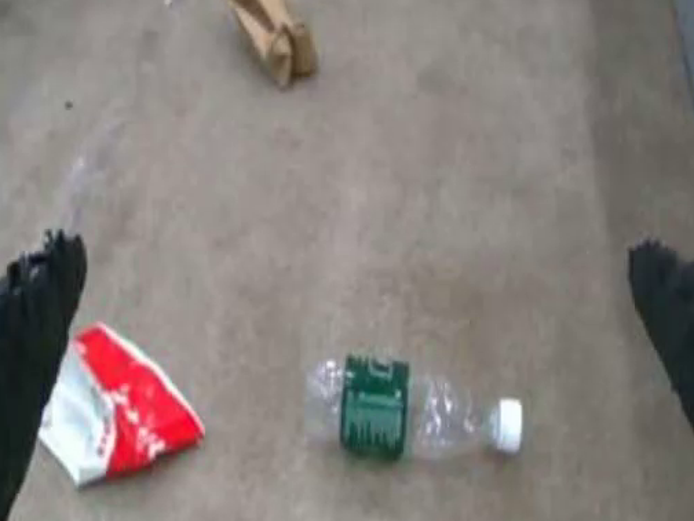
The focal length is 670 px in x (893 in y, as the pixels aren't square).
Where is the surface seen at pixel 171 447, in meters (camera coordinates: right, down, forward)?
(-0.152, 0.122, 0.571)

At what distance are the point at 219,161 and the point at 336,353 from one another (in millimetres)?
288

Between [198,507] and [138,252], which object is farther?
[138,252]

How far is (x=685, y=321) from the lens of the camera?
0.360 ft

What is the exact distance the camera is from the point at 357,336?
2.177 ft

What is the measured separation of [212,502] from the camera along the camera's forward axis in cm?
55.8

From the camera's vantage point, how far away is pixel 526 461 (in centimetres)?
57.6

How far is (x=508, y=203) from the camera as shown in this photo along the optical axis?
0.776m

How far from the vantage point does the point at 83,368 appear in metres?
0.579

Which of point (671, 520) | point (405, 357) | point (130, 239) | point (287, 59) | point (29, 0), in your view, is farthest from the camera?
point (29, 0)

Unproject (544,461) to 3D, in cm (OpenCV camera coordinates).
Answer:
(16.6, 12.7, 57.6)

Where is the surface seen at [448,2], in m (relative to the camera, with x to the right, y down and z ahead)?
(0.158, -0.305, 1.068)

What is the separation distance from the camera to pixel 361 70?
37.64 inches

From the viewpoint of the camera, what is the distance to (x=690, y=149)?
82.4cm

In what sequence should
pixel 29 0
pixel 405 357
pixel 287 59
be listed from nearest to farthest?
pixel 405 357 < pixel 287 59 < pixel 29 0

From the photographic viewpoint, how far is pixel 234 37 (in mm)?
1028

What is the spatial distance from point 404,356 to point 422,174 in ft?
0.728

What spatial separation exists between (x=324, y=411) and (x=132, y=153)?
1.451ft

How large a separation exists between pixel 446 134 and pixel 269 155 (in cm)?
22.6

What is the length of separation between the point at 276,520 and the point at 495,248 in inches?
13.06

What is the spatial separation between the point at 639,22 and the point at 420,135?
393 millimetres

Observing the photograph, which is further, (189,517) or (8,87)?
(8,87)

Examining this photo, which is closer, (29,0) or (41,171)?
(41,171)
